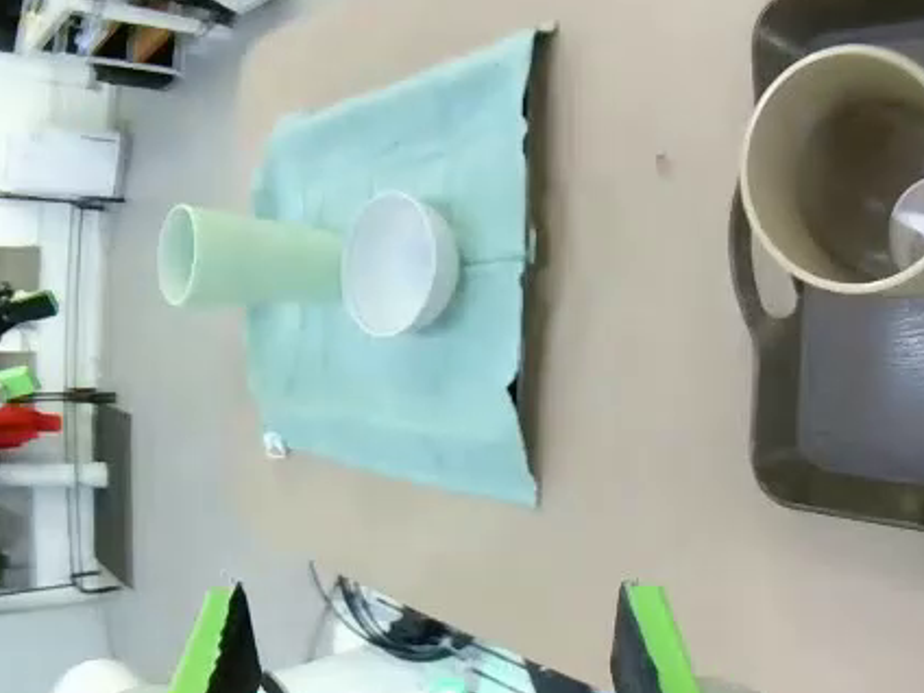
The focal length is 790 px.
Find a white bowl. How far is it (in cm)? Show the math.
Location: (399, 269)
Edges: (400, 192), (400, 332)
Size in pixels = 332 - 192 = 140 px
Physical size: about 11.2 cm
Distance from the camera = focal length * physical size / size in pixels = 790 * 11.2 / 140 = 63.2 cm
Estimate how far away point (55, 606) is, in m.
3.86
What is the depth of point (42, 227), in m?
3.90
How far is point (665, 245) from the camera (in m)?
0.48
